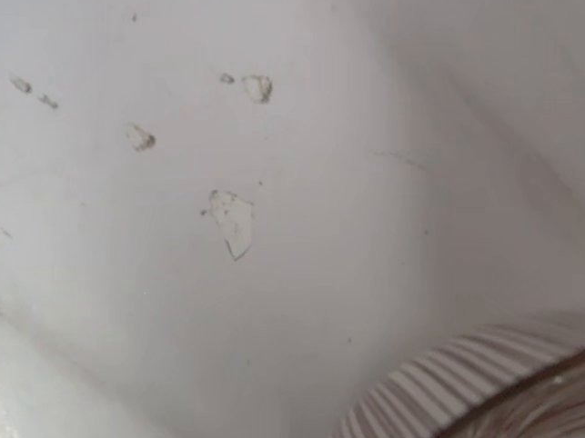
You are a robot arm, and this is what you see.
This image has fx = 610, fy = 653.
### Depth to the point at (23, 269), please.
Estimated at 11.3 centimeters.

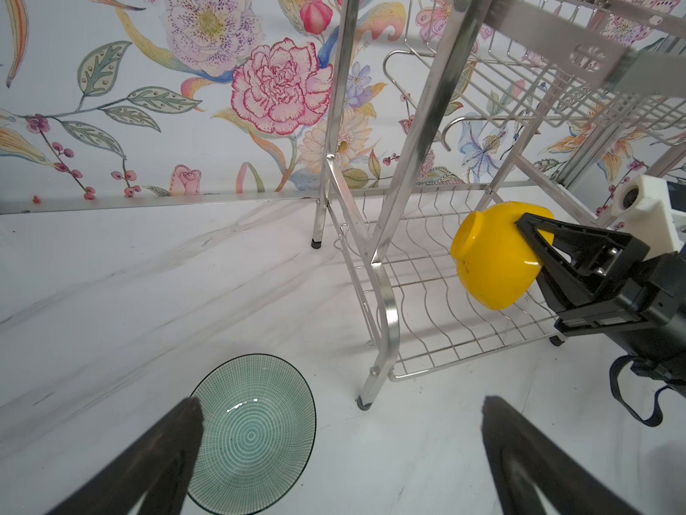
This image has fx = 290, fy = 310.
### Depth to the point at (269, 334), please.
Estimated at 36.2 centimeters.

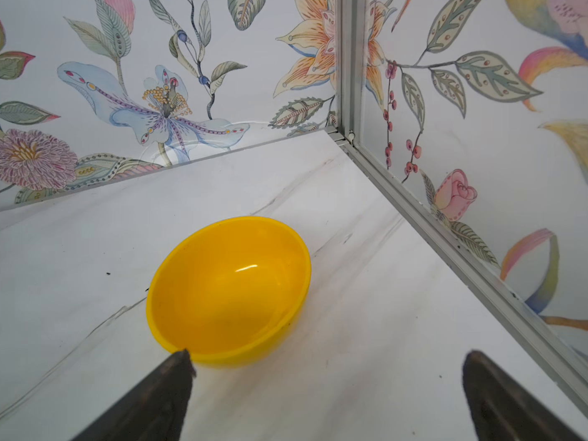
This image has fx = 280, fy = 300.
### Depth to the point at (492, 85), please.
Estimated at 23.3 centimeters.

